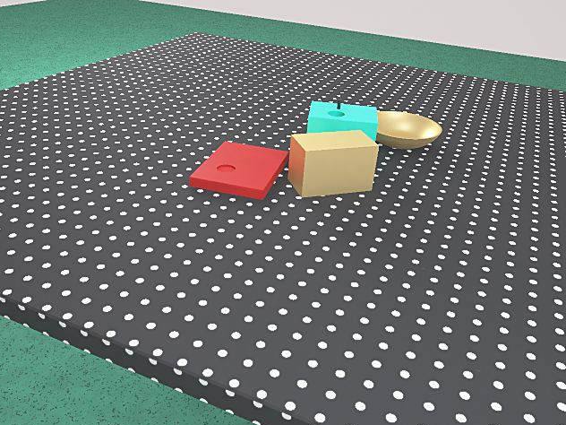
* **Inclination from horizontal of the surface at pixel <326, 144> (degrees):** 1°
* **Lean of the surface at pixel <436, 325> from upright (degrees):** 90°
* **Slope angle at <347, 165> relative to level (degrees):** 90°
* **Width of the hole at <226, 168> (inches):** 1.0 inches
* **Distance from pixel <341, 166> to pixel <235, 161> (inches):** 6.3 inches
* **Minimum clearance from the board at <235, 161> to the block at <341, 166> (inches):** 0.6 inches
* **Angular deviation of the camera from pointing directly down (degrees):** 60°
